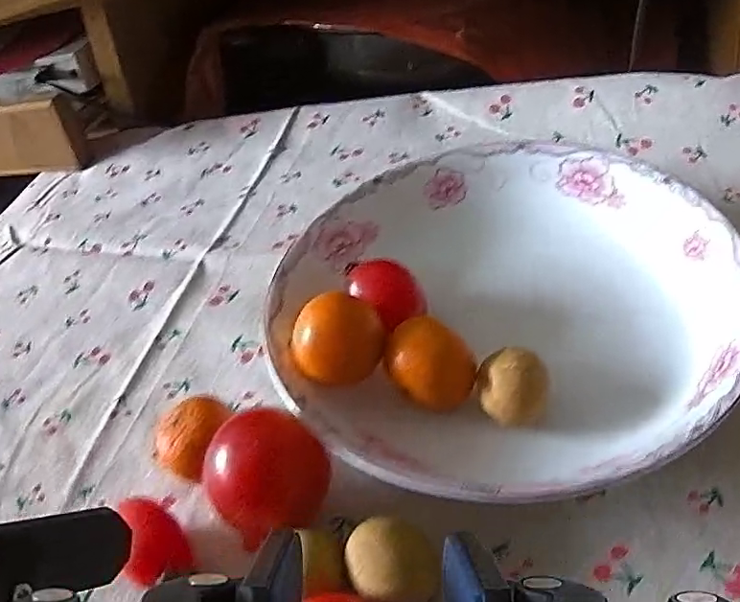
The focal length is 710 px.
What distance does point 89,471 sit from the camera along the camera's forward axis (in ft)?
0.874

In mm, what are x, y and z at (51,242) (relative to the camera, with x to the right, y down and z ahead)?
(-190, -39, 399)

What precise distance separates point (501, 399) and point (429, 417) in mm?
29

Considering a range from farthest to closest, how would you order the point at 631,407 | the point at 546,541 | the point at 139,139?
the point at 139,139
the point at 631,407
the point at 546,541

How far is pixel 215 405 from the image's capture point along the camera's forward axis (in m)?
0.248

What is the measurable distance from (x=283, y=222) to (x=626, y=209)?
17.2 centimetres

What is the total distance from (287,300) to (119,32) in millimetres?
296

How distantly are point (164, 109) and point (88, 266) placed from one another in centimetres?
18.0

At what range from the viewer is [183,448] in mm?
239

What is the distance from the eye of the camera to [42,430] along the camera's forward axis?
0.287 metres

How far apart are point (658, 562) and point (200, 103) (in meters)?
0.428

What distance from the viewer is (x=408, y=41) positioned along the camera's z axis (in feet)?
1.524

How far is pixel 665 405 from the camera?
226mm

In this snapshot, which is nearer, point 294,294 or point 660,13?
point 294,294

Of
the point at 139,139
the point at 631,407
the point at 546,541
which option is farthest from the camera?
the point at 139,139

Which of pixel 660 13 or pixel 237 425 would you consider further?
pixel 660 13

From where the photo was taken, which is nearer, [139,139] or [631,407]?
[631,407]

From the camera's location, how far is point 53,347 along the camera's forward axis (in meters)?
0.328

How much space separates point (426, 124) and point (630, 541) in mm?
276

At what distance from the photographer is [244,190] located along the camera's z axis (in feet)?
1.308

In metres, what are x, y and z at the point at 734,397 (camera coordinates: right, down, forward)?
(0.112, 0.027, 0.197)

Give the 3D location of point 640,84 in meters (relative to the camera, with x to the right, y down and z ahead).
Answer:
(0.148, -0.122, 0.363)

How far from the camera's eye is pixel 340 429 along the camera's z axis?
0.225 m
